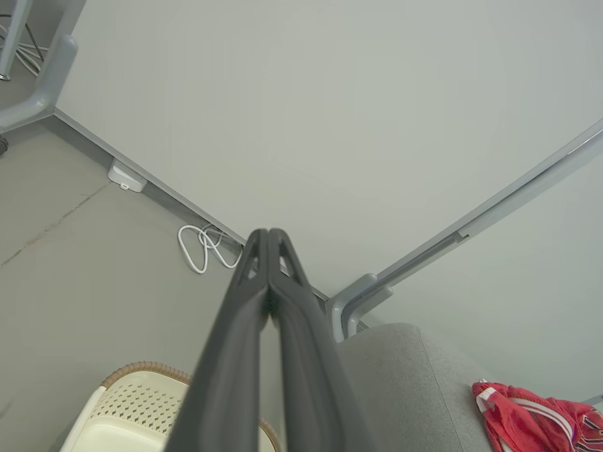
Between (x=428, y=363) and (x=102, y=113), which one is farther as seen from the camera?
(x=102, y=113)

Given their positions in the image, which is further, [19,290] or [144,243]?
[144,243]

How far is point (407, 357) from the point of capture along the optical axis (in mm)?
603

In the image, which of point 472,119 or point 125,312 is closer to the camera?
point 125,312

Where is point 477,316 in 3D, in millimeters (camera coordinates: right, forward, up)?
(568, 1031, -291)

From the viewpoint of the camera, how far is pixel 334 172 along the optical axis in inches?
29.85

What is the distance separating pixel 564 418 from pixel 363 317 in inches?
23.69

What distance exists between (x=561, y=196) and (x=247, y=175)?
784mm

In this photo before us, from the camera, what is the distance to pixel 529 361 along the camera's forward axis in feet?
3.794

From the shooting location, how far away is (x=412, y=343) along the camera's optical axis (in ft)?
2.067

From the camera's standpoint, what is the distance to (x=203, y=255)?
0.819 meters

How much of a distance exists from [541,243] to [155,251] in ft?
3.331

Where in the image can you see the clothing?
[534,424]

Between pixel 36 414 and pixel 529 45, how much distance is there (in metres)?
1.048

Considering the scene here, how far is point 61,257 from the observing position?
21.24 inches

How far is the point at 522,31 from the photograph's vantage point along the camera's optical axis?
0.592 m

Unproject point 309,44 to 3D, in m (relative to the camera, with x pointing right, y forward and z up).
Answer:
(0.018, 0.600, 0.365)

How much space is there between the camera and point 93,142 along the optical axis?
777mm
